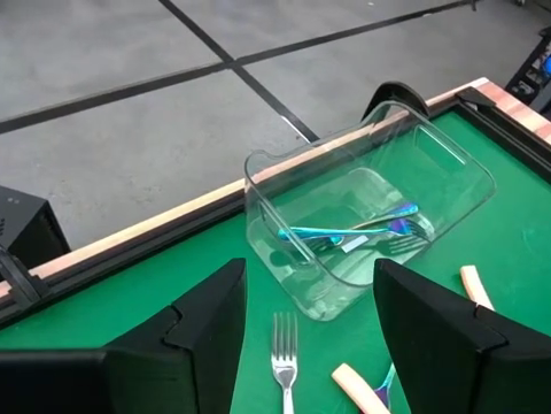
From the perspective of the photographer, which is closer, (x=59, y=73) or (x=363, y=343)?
(x=363, y=343)

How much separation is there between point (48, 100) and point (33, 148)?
1.038 ft

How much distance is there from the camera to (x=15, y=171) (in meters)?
1.44

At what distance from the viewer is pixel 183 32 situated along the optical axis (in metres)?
2.26

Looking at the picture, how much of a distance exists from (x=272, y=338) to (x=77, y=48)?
2163 mm

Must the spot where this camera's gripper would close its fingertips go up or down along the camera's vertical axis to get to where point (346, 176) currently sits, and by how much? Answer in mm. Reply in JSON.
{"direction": "up", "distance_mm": 62}

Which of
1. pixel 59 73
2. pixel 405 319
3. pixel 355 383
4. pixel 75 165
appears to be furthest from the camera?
pixel 59 73

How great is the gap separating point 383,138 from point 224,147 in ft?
4.18

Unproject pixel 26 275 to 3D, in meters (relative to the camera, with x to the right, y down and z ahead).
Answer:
(-0.220, 0.061, 0.326)

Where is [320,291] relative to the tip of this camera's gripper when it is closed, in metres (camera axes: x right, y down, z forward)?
(0.030, 0.056, 0.225)

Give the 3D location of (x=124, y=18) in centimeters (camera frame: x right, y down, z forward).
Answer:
(-90.9, -113.0, 223.4)

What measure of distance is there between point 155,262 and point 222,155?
4.409 feet

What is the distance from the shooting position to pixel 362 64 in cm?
243.8

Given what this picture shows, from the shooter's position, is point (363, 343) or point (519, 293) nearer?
point (363, 343)

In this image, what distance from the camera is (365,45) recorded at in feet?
8.57

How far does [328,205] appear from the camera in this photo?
481mm

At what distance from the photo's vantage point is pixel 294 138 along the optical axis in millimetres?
1858

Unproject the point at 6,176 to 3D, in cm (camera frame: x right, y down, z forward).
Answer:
(-103.6, -11.7, 142.2)

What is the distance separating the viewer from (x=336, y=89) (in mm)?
2208

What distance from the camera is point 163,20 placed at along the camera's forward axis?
230.8cm

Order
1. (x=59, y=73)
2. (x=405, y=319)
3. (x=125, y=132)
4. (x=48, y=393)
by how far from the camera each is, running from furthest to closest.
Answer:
1. (x=59, y=73)
2. (x=125, y=132)
3. (x=405, y=319)
4. (x=48, y=393)

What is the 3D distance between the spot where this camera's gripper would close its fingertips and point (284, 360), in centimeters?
26.9

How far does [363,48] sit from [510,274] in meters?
2.43

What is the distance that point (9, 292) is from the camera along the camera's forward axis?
0.33 meters

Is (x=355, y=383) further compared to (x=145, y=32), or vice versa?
(x=145, y=32)

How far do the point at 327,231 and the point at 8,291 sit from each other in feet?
1.03

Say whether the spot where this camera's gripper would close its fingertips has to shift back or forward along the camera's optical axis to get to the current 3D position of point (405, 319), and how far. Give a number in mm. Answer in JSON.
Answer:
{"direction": "back", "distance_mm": 25}
